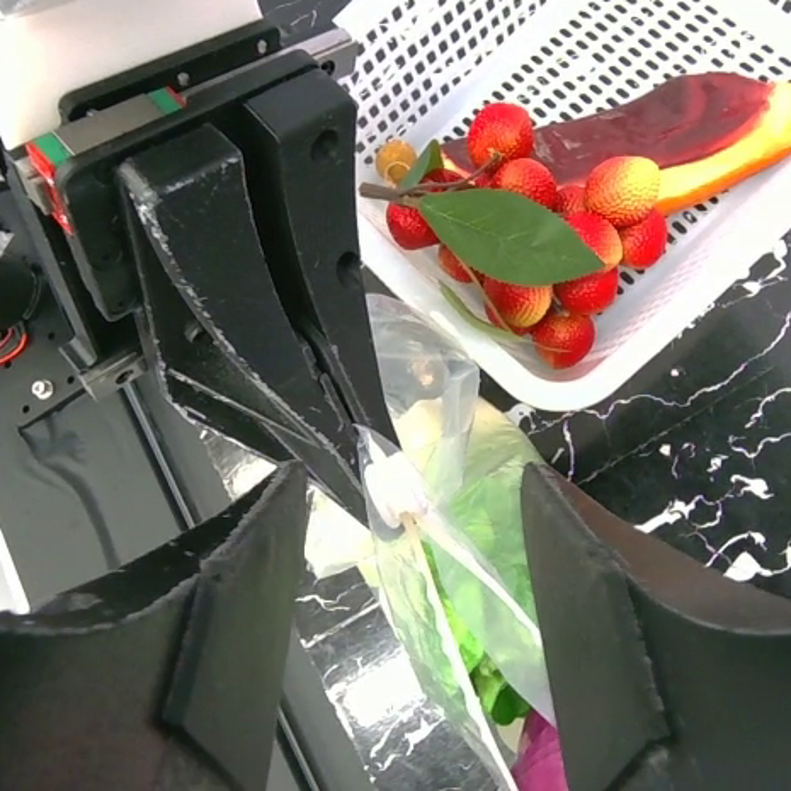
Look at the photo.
Question: Lateral shift needed to align the end effector with the white basket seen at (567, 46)? Tell me briefly.
Answer: For the white basket: 108 millimeters to the right.

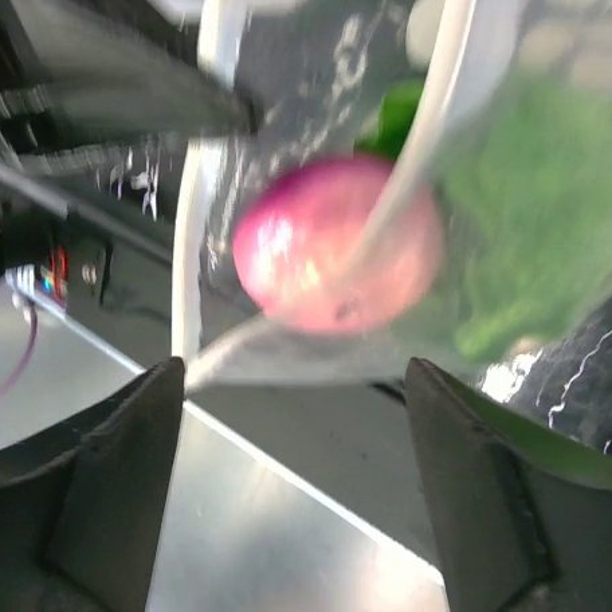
Question: Lateral shift needed to align the end effector with the bag seen at (350, 232)? Tell me briefly.
Answer: For the bag seen at (350, 232): 18 millimeters to the right.

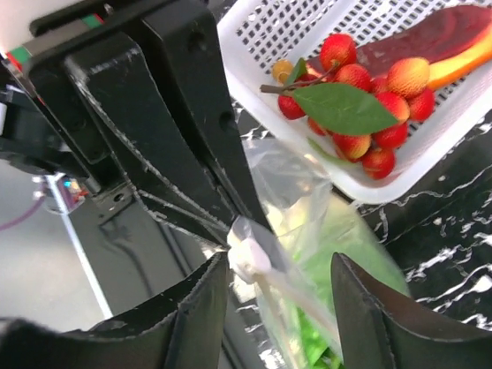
Question: Lateral shift needed to align the end effector with the white basket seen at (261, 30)? Tell me briefly.
Answer: For the white basket: 23 millimeters to the left.

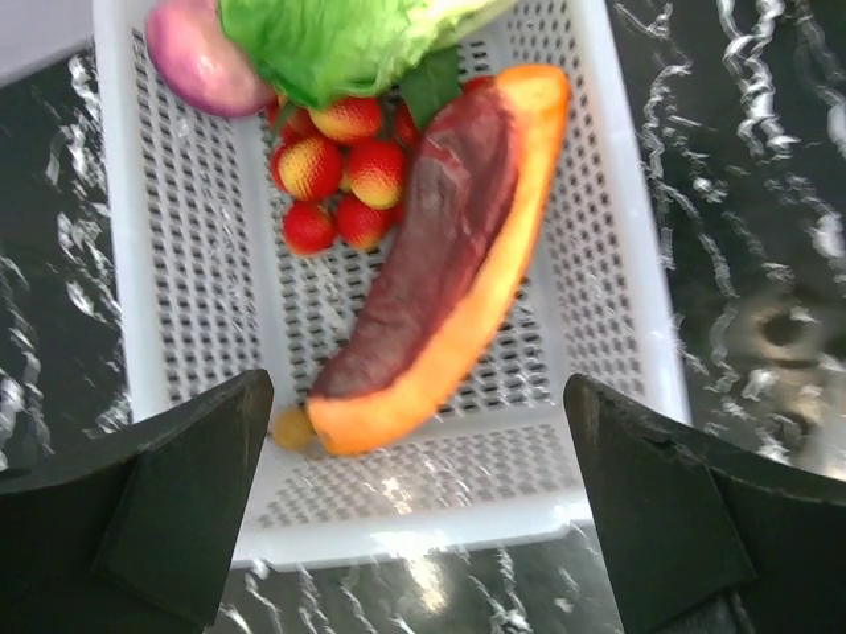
Question: Lateral shift needed to align the end effector with the basket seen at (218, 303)? Tell me briefly.
Answer: For the basket: 128 millimeters to the left.

